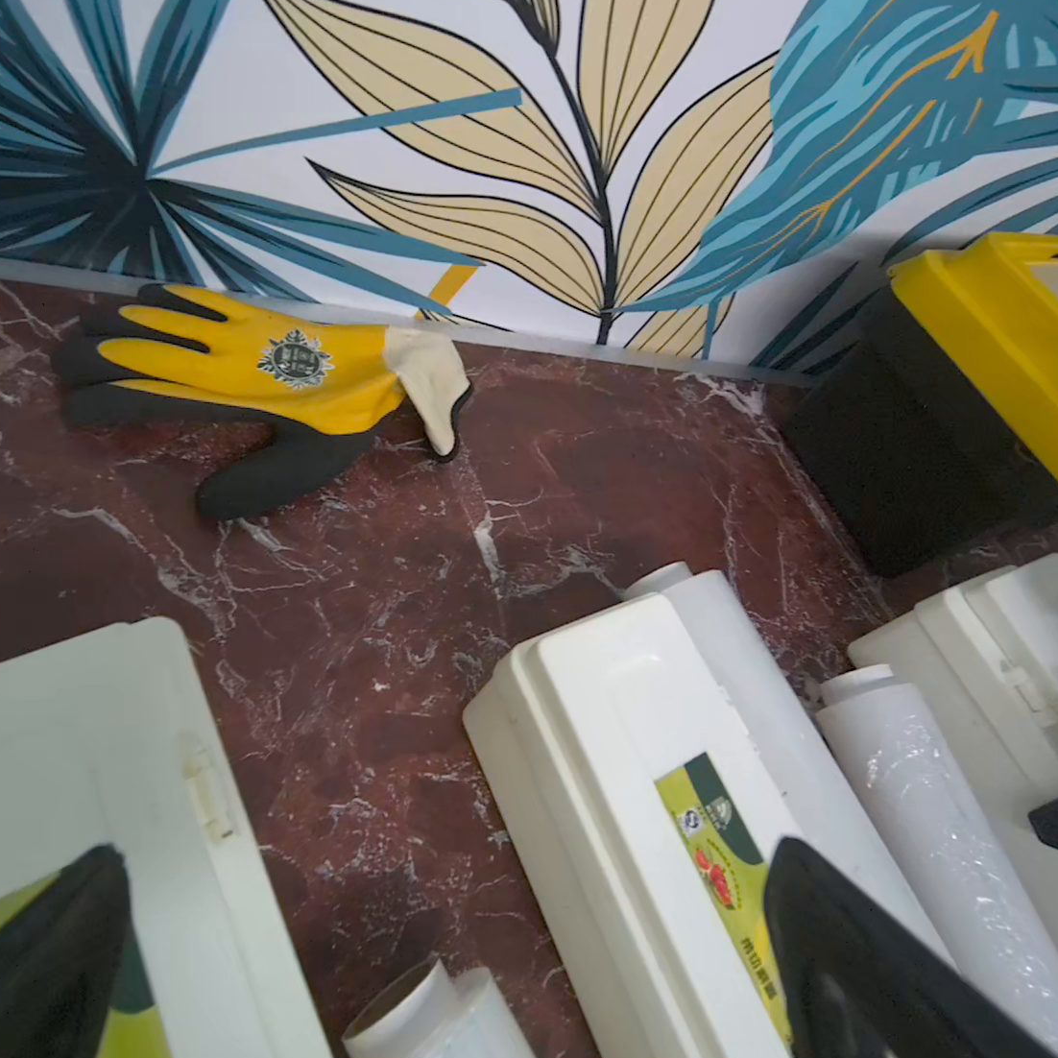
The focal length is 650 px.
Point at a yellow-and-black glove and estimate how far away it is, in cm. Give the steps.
Pixel: (193, 353)
Edges: (57, 376), (456, 449)
Apparent size = √((456 − 57)² + (449 − 376)²) = 406 px
Real size ≈ 21.8 cm
Depth = focal length × real size ÷ apparent size = 650 × 21.8 ÷ 406 = 34.9 cm
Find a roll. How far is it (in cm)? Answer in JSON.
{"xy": [807, 778], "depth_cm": 30.5}
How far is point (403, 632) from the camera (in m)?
0.34
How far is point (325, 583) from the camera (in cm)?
33.8
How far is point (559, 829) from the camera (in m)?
0.25
